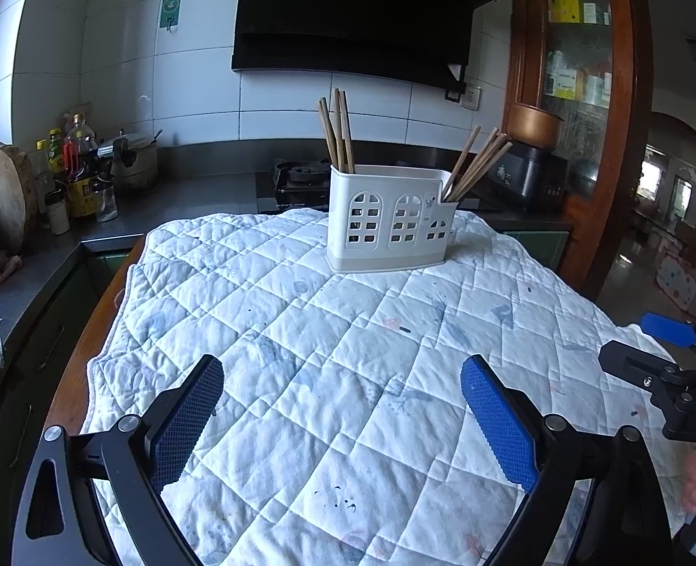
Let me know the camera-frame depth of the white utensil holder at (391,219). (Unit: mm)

about 410 mm

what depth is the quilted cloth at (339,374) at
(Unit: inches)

about 11.0 in

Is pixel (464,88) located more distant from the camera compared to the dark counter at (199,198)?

yes

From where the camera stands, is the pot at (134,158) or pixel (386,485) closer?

pixel (386,485)

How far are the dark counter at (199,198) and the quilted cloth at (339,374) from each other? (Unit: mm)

about 690 mm

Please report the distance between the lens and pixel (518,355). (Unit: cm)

about 31.5 cm

